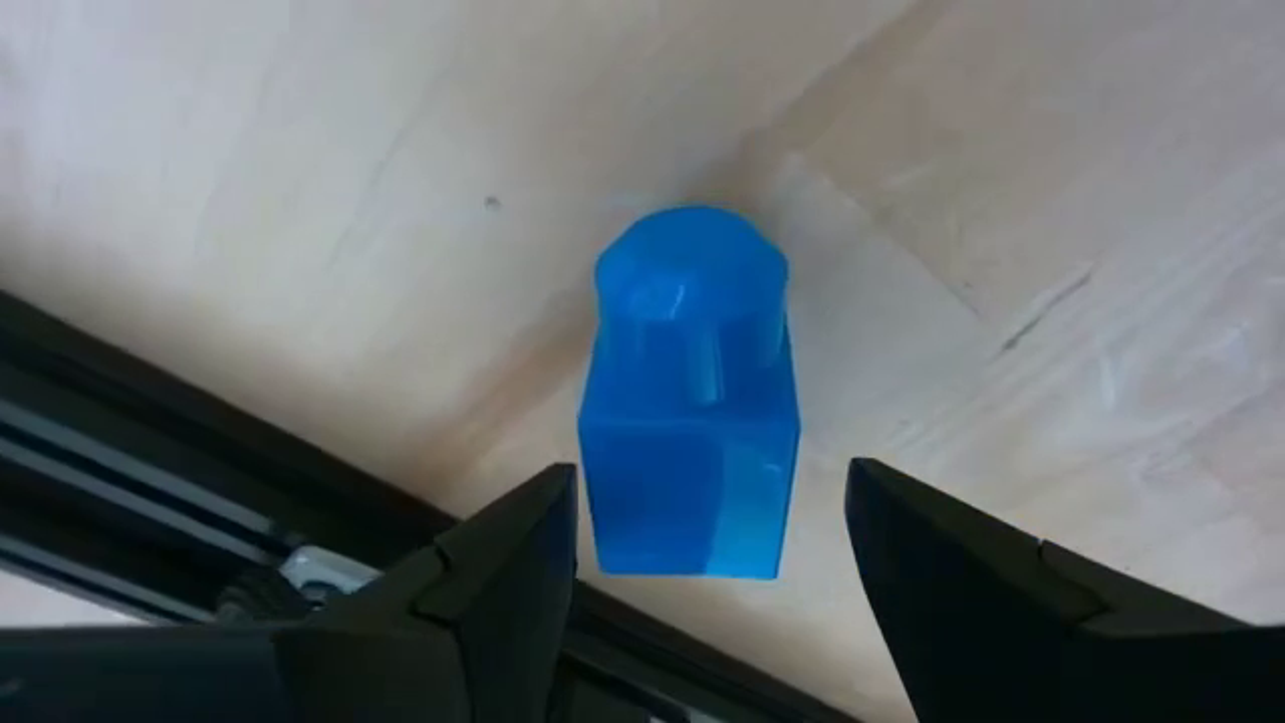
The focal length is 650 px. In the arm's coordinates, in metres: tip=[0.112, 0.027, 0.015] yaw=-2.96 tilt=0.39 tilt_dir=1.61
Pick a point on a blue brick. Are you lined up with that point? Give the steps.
Blue brick: at (689, 434)
Where the gripper would land: (707, 481)
Offset right in the image ≈ -0.004 m
Offset up in the image ≈ 0.018 m
Image right, in the arm's axes = (cos(yaw), sin(yaw)) = (cos(-2.96), sin(-2.96)) = (-0.984, -0.181)
Image up, in the arm's axes = (-sin(yaw), cos(yaw)) = (0.181, -0.984)
Move = offset right × image right + offset up × image up = -0.004 × (-0.984, -0.181) + 0.018 × (0.181, -0.984) = (0.007, -0.017) m
New position = tip + move = (0.112, 0.027) + (0.007, -0.017) = (0.119, 0.010) m
Length of the move = √(0.007² + (-0.017)²) = 0.018 m
Lined up (within 0.02 m)? 0.018 < 0.02, so yes
